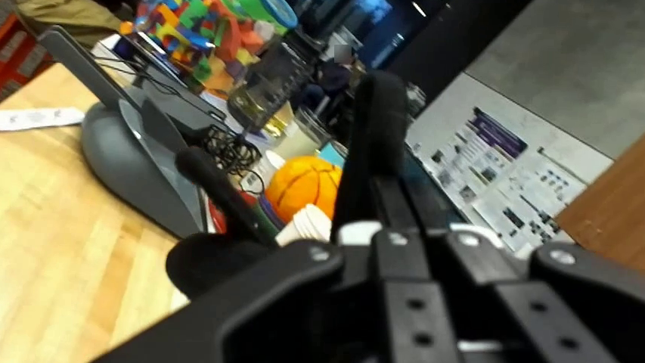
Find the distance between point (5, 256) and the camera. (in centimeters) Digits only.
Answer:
44.2
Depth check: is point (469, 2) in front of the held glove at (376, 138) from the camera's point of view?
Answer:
No
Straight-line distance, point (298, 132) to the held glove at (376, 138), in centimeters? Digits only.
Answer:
82.0
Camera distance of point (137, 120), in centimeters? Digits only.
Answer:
64.5
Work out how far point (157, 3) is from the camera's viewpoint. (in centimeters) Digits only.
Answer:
101.1
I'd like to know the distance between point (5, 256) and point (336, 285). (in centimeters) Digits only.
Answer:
41.5
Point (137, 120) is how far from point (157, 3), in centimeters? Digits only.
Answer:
45.9
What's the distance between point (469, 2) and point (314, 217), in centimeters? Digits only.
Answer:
447.9
